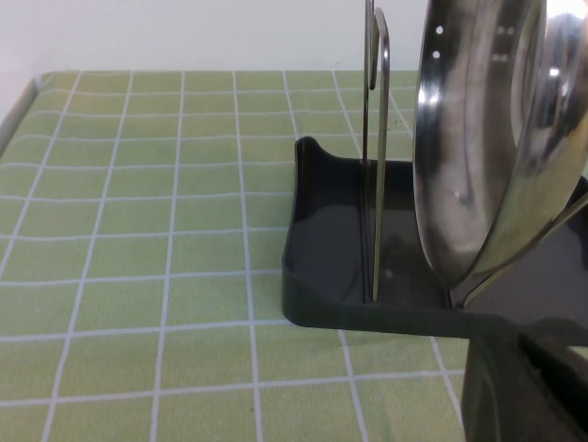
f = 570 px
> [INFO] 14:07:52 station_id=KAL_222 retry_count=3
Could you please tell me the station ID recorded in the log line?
It is KAL_222.
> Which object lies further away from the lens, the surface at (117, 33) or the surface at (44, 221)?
surface at (117, 33)
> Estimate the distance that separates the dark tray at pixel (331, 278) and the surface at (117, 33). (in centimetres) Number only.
35.0
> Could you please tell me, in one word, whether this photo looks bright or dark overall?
Bright
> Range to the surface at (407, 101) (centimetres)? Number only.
53.0
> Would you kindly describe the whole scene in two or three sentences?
A black tray-like base with raised edges sits on a green tiled surface with pale grout lines. Shiny, rounded metal objects stand upright in it, held by a thin metal wire rack. A dark shape, possibly part of the gripper, shows at the lower right corner.
